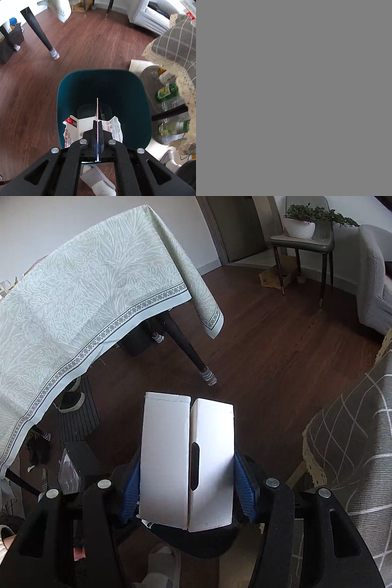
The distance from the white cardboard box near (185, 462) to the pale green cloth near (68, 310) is 0.39 meters.
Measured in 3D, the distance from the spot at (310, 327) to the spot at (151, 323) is 0.93 meters.
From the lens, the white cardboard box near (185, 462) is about 0.09 meters away.
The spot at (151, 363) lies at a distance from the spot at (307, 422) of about 0.87 meters.
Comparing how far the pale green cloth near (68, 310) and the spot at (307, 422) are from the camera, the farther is the spot at (307, 422).
